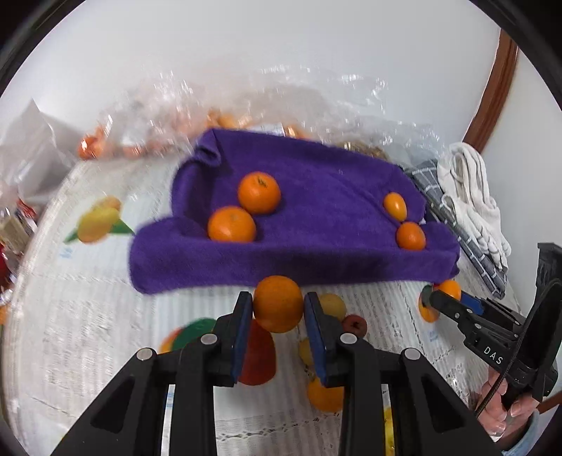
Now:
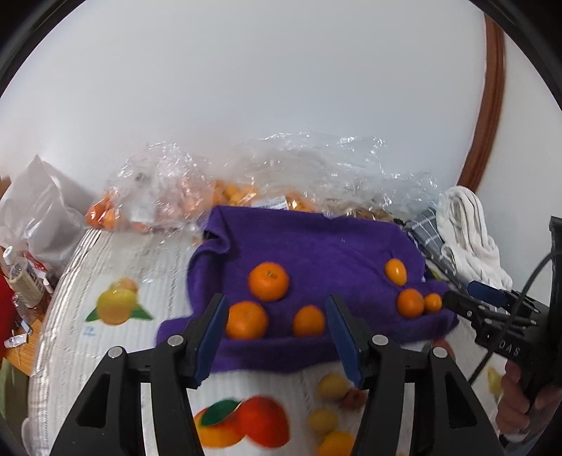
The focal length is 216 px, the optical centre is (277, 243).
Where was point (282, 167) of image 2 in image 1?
[280, 97]
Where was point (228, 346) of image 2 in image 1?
[207, 249]
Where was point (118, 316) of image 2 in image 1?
[97, 234]
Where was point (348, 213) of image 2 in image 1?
[346, 146]
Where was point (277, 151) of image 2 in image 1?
[276, 83]
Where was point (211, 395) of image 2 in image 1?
[186, 313]
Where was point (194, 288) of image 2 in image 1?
[178, 194]
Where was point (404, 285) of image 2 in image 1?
[403, 220]
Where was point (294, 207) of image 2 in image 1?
[291, 134]
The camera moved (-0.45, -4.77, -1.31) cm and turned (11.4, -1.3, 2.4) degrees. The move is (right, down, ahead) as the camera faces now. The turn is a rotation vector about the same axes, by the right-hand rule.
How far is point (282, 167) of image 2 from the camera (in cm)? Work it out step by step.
In image 1: (280, 97)
Lens distortion: too large to triangulate
Depth ≈ 35.4 cm
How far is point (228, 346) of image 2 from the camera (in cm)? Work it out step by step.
In image 1: (207, 249)
Lens distortion: too large to triangulate
Depth ≈ 15.1 cm
